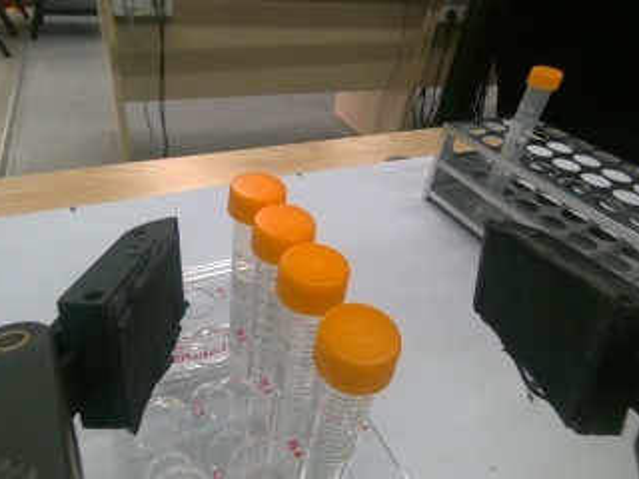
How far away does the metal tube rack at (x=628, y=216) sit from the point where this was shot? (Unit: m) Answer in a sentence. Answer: It's roughly 0.26 m from the lens.
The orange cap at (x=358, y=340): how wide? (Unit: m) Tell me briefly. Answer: About 0.02 m, judging by the image.
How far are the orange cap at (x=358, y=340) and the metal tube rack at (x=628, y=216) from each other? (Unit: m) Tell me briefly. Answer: approx 0.25 m
